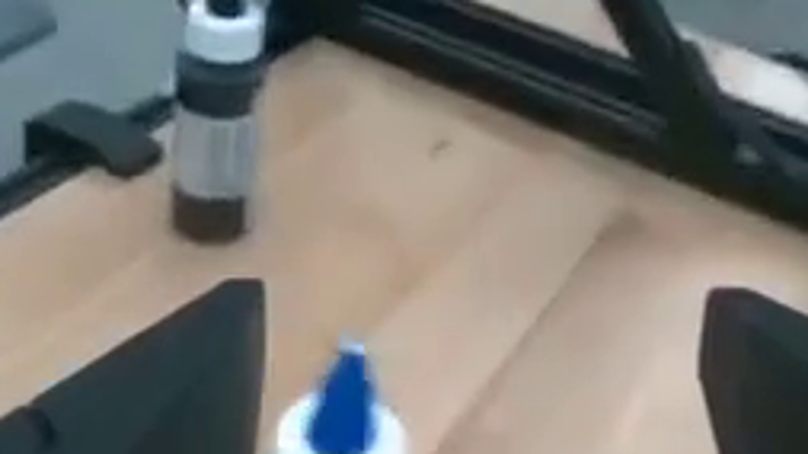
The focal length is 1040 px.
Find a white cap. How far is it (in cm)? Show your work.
Position in the image: (218, 39)
Edges: (185, 25), (263, 40)
Size in the image = sqrt((263 - 185)^2 + (40 - 25)^2) = 79 px
Real size: about 2.9 cm
Distance from the camera = focal length * real size / size in the image = 1040 * 2.9 / 79 = 38.2 cm
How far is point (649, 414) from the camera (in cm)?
37.3
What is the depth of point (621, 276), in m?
0.44
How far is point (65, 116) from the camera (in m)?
0.46
